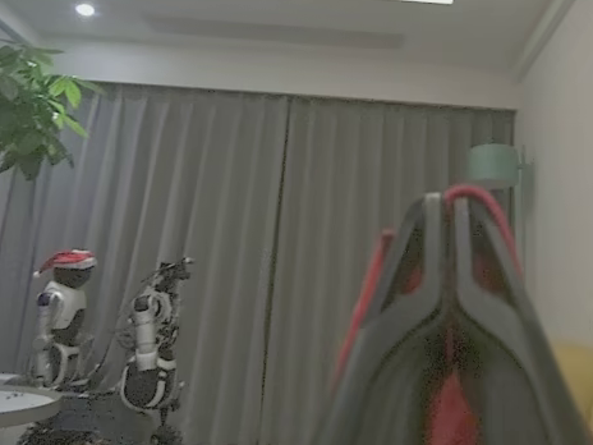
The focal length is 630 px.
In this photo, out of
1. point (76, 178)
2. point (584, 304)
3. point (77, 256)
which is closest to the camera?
point (584, 304)

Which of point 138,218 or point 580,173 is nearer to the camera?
point 580,173

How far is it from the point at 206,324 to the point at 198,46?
1676mm

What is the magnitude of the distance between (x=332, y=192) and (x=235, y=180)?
1.895 feet

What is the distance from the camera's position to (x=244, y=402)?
12.095 feet

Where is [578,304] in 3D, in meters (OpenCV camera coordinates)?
(1.167, 0.356, 2.480)

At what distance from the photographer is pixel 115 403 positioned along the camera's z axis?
2.919 meters

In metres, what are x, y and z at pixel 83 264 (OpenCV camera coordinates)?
(-1.069, 0.202, 3.590)

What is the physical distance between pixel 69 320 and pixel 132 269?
46.3 centimetres

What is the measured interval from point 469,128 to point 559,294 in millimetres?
1447

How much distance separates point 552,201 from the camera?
113.47 inches

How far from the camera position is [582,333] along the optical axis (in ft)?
7.877

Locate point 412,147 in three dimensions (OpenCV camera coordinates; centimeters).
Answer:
(71.4, -46.4, 384.1)

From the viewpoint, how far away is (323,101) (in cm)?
395.0

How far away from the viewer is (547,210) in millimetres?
2964

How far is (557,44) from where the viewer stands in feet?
9.535

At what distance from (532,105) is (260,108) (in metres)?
1.665

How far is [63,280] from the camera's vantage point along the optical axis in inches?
141.54

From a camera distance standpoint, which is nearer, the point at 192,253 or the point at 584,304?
the point at 584,304

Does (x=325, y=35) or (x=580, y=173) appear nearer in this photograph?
(x=580, y=173)

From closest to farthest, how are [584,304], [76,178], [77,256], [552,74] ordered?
1. [584,304]
2. [552,74]
3. [77,256]
4. [76,178]

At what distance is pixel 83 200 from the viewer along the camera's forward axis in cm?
398.1

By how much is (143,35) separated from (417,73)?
5.552 ft
